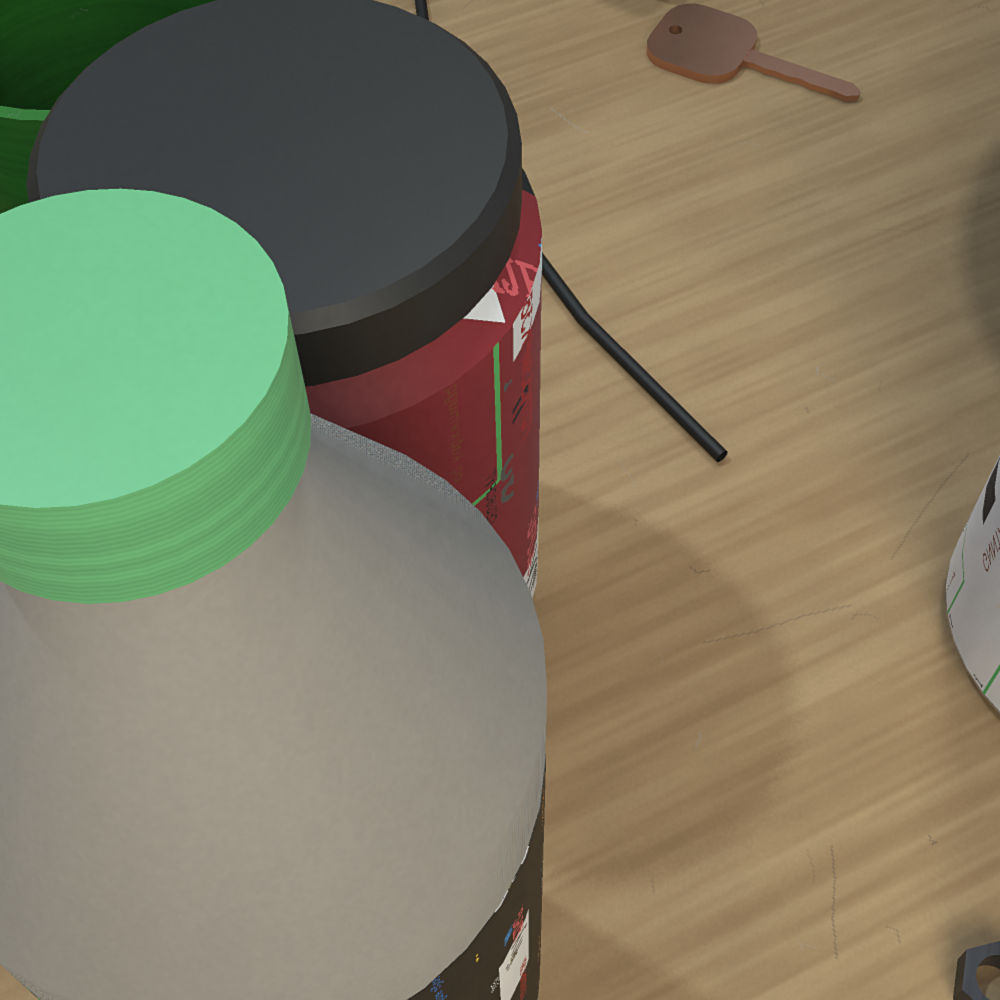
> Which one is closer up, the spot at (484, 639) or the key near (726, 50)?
spot at (484, 639)
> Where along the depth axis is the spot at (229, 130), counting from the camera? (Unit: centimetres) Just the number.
20.2
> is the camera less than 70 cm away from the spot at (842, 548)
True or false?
True
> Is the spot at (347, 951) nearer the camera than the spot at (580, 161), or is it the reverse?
spot at (347, 951)
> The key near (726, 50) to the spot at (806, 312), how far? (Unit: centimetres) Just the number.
9.6
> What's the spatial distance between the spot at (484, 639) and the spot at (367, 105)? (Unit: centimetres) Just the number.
10.0
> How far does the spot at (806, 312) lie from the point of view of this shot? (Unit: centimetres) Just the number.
34.4
